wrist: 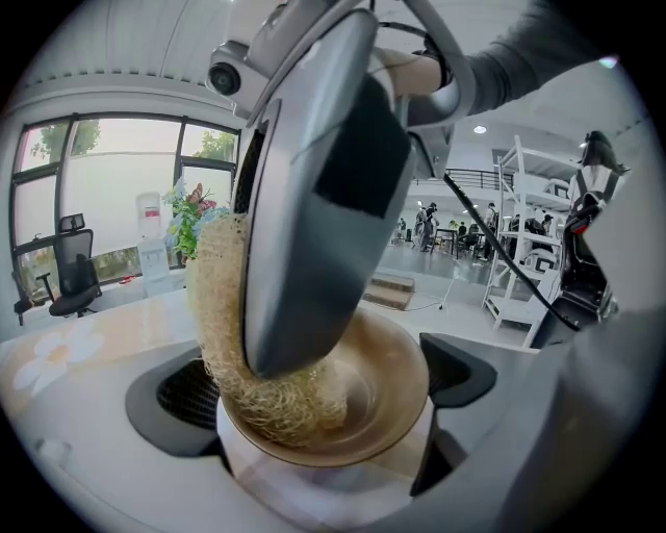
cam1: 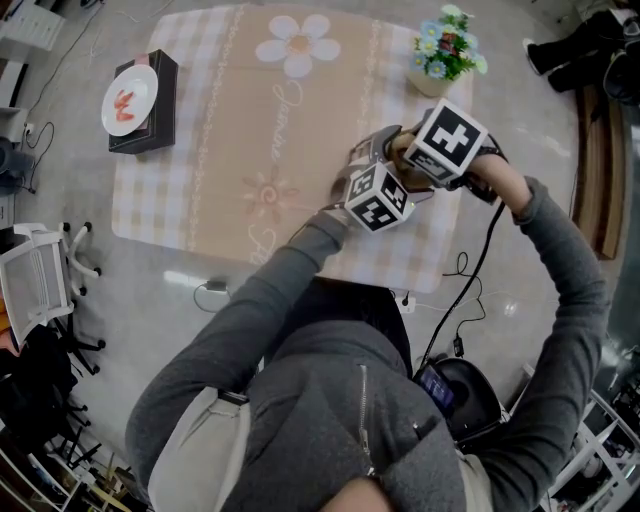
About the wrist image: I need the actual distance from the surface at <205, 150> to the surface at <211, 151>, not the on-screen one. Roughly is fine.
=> 0.1 metres.
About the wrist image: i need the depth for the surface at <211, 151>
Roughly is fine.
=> 1.7 metres.
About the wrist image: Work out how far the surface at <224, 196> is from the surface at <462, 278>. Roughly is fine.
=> 3.7 metres.
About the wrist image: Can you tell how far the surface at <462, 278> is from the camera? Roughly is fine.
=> 1.8 metres.
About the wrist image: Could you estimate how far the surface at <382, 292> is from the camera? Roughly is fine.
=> 1.9 metres.
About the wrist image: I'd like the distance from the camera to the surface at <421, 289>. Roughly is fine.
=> 2.0 metres.
